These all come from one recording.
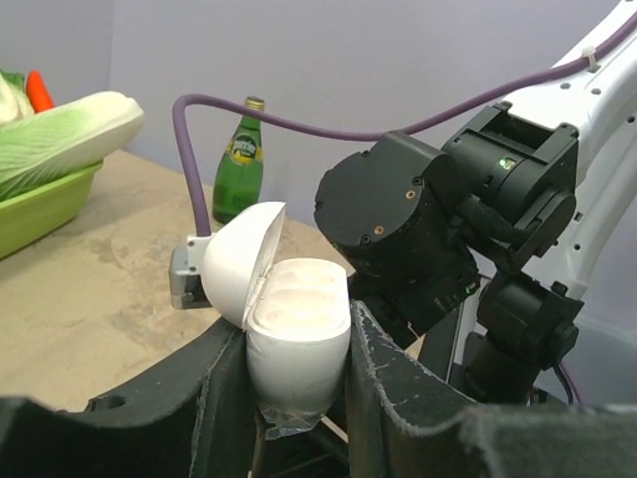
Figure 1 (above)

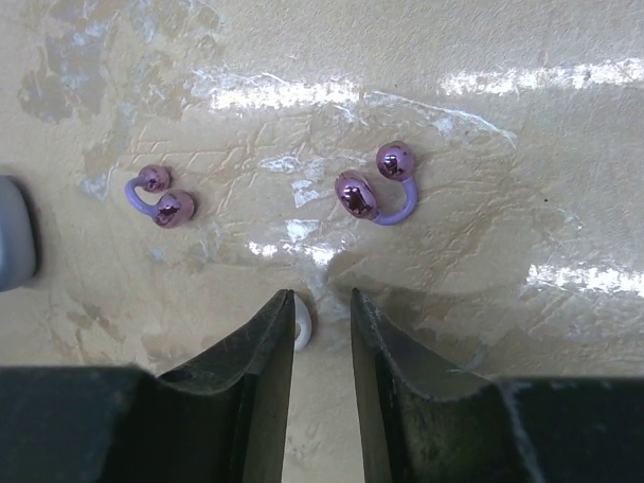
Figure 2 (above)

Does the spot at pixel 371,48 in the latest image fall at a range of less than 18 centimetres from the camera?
Yes
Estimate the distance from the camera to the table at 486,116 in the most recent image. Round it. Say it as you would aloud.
Thirteen centimetres
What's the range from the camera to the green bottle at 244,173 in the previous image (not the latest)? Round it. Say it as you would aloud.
Sixty-nine centimetres
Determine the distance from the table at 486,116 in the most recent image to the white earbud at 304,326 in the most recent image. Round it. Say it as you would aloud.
Ten centimetres
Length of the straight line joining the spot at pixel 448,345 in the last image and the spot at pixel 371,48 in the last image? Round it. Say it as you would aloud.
Eleven centimetres
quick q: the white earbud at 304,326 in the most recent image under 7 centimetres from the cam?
No
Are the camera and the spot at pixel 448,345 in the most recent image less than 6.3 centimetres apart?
No
